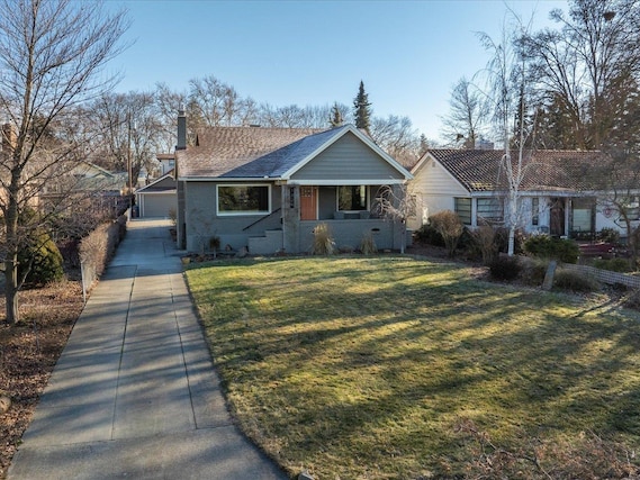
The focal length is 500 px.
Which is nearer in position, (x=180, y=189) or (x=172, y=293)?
(x=172, y=293)

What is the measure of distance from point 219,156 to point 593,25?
2011cm

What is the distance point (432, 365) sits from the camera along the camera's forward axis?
6742 millimetres

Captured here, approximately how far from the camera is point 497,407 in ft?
17.8

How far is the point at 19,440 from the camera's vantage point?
4769 millimetres

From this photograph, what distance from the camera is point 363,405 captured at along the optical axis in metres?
5.50

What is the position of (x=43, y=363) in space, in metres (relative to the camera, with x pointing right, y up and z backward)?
(-3.96, -1.77, -6.99)

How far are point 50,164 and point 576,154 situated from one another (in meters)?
25.7

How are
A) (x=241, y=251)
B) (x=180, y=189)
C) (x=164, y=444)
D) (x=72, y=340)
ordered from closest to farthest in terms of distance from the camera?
(x=164, y=444), (x=72, y=340), (x=241, y=251), (x=180, y=189)

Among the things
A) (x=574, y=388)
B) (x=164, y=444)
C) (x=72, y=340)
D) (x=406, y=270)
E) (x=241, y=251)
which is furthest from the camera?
(x=241, y=251)

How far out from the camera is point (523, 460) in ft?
14.4

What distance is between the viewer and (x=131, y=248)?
21.0 m

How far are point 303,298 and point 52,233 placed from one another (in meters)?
5.77

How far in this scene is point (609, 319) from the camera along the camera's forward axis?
915cm

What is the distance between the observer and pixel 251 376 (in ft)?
21.1

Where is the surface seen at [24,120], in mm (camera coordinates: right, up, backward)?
(-4728, 1906, -7793)

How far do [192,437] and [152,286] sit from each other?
8.66 m

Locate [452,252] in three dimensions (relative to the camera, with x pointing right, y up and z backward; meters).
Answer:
(4.86, -0.45, -18.32)

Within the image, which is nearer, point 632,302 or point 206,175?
point 632,302

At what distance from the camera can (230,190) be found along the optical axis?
19.9 meters

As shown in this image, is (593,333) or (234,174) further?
(234,174)

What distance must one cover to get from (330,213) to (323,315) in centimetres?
1244

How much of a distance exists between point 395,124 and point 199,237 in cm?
4480
